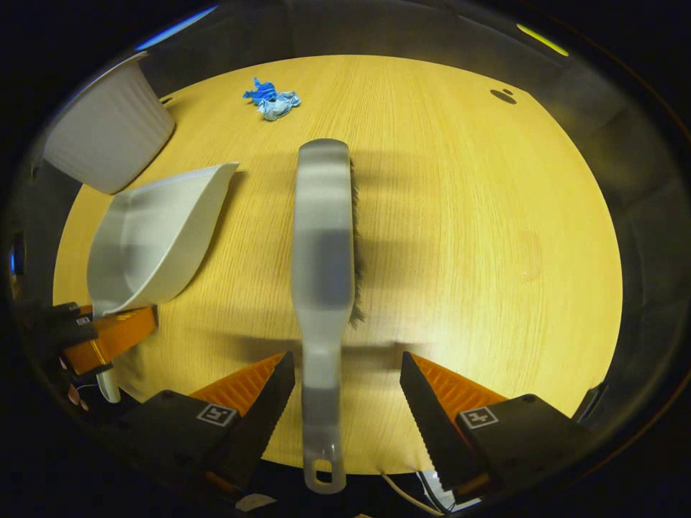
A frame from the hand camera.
Input: Guess how far point (360,403) is from the lens. (in centimetres)
Output: about 14.7 cm
Input: Is point (283,391) or is point (501,129) the farther one from the camera?
Output: point (501,129)
Input: Compute the depth of point (438,211) in camera coordinates. (in centimetres)
Output: about 18.6 cm
Input: distance camera point (496,315)
(in centimetres)
Output: about 15.9 cm
Input: As seen in the photo, which lies farther from the camera: point (285,137) or point (204,325)?
Output: point (285,137)
